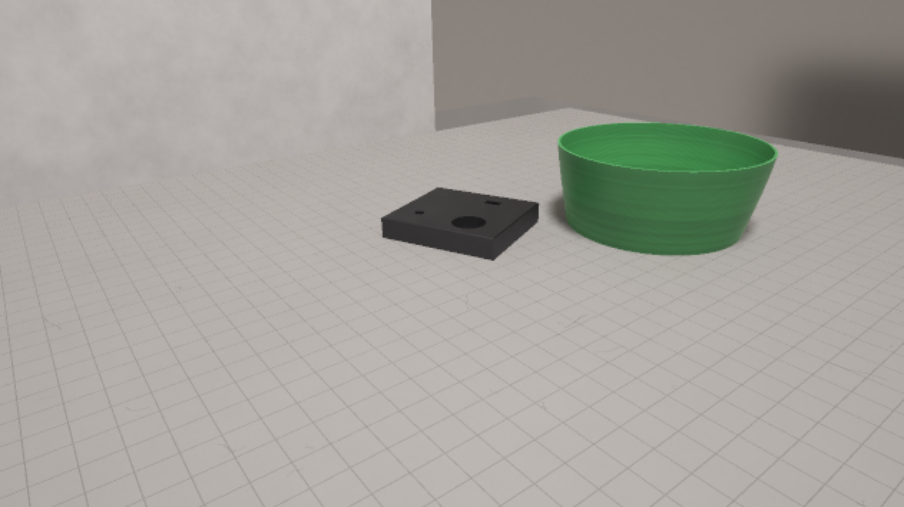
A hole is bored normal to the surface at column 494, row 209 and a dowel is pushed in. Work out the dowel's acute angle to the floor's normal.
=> 1 degree
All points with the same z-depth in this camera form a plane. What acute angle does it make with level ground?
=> 66 degrees
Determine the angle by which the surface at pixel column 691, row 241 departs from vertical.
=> 12 degrees
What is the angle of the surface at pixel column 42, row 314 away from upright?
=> 90 degrees
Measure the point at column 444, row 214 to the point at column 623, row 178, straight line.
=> 10 centimetres
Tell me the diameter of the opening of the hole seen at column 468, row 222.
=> 2 centimetres
